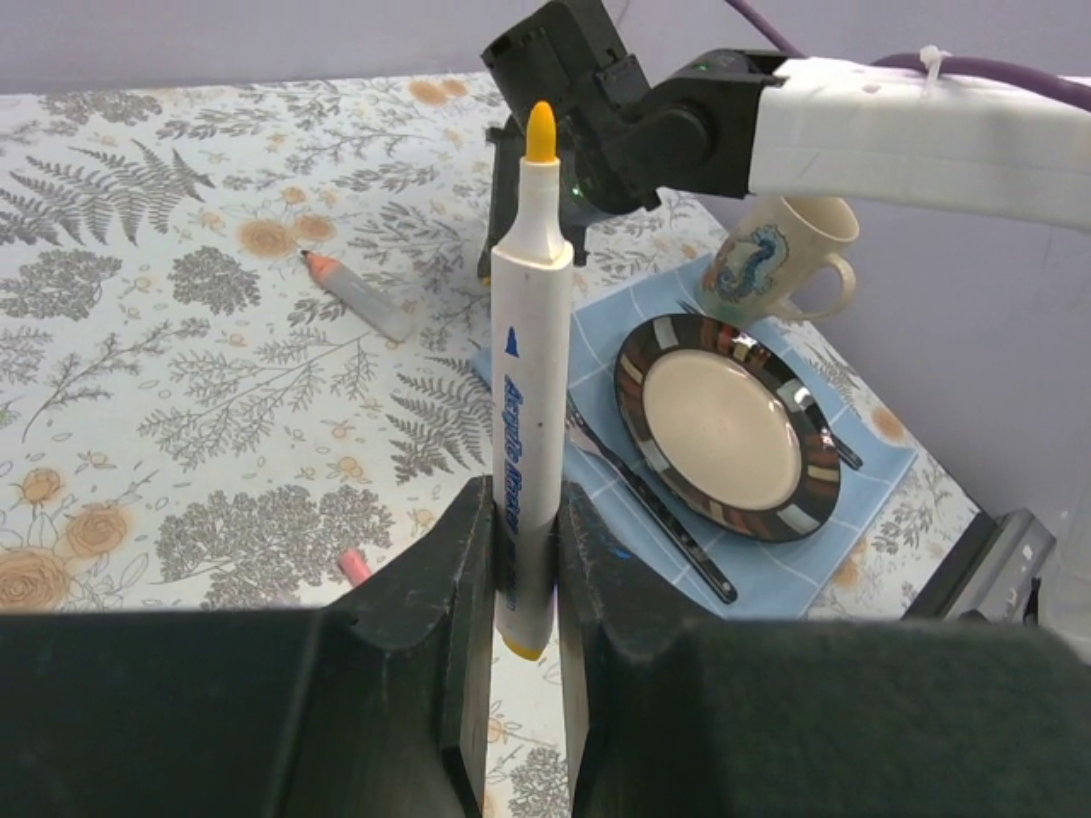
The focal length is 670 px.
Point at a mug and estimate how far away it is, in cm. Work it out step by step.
Pixel: (793, 237)
Endpoints: (712, 261), (848, 265)
Size in the image = sqrt((848 - 712)**2 + (265 - 261)**2) = 136 px
True size ~ 12.5 cm
Depth = focal length * true size / size in the image = 670 * 12.5 / 136 = 61.6 cm
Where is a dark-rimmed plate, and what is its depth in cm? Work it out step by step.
Pixel: (796, 515)
Endpoints: (633, 331), (824, 521)
Size in the image = sqrt((824 - 633)**2 + (521 - 331)**2) = 269 px
True size ~ 22.1 cm
Depth = focal length * true size / size in the image = 670 * 22.1 / 269 = 55.0 cm
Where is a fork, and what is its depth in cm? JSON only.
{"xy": [582, 435], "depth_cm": 51.7}
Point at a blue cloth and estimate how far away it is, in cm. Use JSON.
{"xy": [778, 580], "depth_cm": 51.1}
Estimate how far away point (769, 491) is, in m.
0.554
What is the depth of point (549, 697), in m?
0.403
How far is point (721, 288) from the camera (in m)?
0.649
